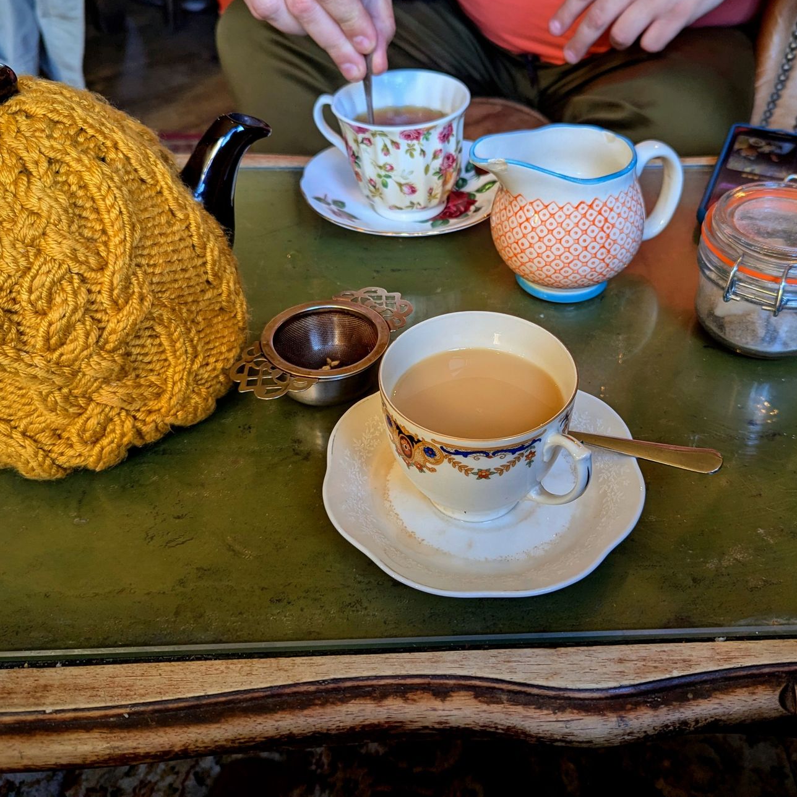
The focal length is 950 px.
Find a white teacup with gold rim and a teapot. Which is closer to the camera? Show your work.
White teacup with gold rim: pixel (480, 411), depth ≈ 41.7 cm
Teapot: pixel (197, 168), depth ≈ 46.7 cm
Depths: 41.7 < 46.7
Answer: white teacup with gold rim
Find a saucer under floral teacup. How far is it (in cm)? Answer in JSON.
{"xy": [364, 219], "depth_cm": 62.2}
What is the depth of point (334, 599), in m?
0.391
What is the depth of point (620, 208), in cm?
51.4
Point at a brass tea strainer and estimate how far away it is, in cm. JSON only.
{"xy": [323, 348], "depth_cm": 50.1}
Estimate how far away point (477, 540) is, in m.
0.403
